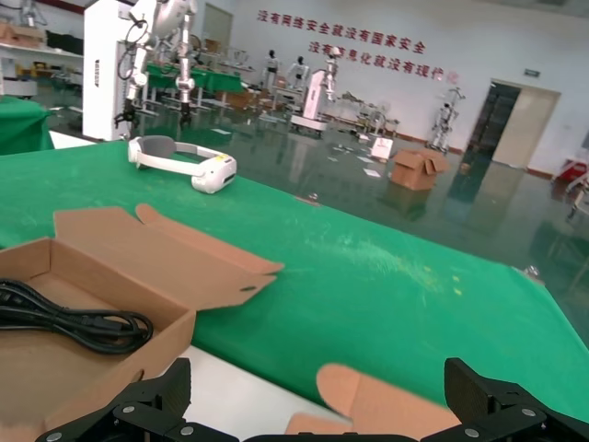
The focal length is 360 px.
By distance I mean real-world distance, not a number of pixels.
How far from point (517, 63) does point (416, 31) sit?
1.597 metres

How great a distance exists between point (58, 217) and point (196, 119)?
4.663 m

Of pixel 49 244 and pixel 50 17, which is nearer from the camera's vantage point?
pixel 49 244

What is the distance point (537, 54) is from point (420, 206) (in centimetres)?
385.7

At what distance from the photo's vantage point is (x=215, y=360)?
0.417m

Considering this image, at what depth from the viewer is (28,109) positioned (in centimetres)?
124.3

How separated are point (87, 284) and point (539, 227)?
4141 millimetres

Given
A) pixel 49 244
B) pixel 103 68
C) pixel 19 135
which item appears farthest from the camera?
pixel 103 68

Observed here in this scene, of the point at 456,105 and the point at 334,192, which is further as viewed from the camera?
the point at 456,105

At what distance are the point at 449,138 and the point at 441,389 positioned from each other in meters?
6.090

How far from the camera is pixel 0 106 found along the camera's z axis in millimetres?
1189

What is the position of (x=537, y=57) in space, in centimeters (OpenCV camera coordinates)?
(358.3, -245.8, 530.3)

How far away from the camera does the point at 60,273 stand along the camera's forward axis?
0.482 metres

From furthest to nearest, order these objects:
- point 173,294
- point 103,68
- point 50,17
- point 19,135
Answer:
point 50,17, point 103,68, point 19,135, point 173,294

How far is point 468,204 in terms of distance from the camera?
376.4cm

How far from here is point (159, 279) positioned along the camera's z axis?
461 mm

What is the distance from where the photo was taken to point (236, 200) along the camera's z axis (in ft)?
2.729

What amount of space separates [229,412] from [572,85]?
22.124 ft

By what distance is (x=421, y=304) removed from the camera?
599mm

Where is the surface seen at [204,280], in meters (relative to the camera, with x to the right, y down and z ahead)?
(-0.127, 0.080, 0.502)

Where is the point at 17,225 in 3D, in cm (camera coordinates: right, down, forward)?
(-43.0, 0.4, 54.9)

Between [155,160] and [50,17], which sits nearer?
[155,160]

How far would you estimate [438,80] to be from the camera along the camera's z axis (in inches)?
225.21
